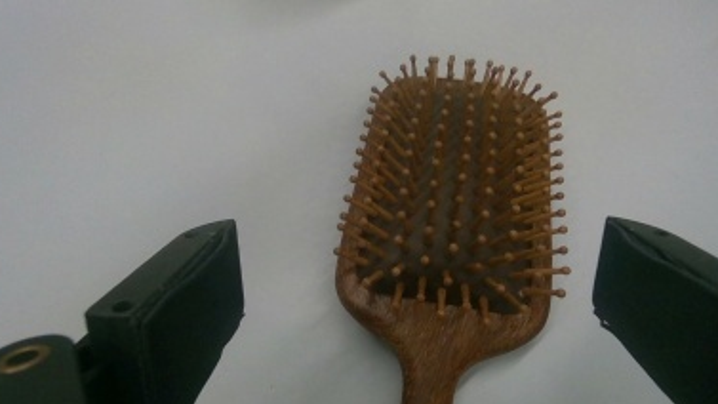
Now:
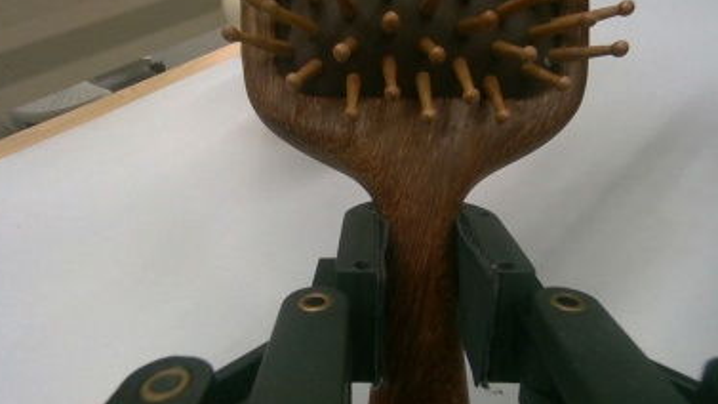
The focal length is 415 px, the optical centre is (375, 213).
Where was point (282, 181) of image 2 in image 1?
[270, 21]
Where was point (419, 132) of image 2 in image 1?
moved
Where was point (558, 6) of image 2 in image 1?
on the gripper
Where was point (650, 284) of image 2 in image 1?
[594, 161]
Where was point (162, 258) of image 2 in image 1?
[147, 83]
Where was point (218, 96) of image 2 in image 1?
out of view
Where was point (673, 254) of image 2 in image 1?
[621, 139]
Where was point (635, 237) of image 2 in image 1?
[594, 120]
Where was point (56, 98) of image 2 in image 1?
out of view
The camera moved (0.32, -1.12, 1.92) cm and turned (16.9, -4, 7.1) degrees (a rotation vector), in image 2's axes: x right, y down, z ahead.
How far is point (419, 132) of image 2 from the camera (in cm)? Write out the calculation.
Same point in image 1: it moved, so can't triangulate
Depth ≈ 8.6 cm
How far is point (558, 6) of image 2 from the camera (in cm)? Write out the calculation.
Same point in image 1: it moves with the camera, so can't triangulate
Depth ≈ 8.6 cm
